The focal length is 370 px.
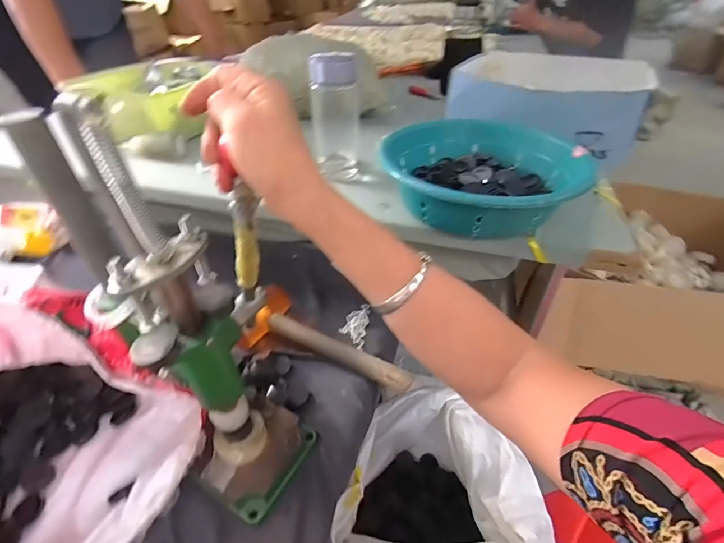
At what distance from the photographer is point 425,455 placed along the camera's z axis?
0.73 m

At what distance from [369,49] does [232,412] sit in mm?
1409

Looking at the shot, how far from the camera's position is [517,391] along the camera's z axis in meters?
0.28

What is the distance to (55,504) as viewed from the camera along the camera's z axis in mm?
415

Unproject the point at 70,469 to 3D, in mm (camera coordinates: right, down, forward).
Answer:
(-346, 235, 440)

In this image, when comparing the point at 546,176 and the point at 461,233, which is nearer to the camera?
the point at 461,233

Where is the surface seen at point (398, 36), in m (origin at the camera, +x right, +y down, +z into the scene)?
(0.160, -1.040, 1.637)

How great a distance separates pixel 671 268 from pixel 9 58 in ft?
6.93

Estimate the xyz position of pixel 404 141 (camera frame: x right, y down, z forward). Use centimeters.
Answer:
(6.2, -19.1, 54.5)

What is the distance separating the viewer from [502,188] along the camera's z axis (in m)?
0.50

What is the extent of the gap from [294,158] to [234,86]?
6.7 cm

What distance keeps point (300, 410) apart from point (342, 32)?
5.563 feet

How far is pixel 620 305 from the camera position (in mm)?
1115

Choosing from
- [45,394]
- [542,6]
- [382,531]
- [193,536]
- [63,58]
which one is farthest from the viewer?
[542,6]

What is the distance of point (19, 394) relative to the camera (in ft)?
1.55

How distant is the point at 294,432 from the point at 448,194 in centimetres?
33.3

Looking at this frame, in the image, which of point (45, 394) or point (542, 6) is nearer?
point (45, 394)

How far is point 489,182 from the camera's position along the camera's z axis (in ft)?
1.66

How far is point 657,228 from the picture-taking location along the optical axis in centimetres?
127.1

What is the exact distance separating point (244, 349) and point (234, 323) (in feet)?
0.66

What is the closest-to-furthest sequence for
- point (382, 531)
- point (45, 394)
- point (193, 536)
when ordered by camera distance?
point (193, 536) → point (45, 394) → point (382, 531)

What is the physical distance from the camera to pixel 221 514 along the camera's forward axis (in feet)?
1.32

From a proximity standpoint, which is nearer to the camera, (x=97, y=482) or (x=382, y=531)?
(x=97, y=482)
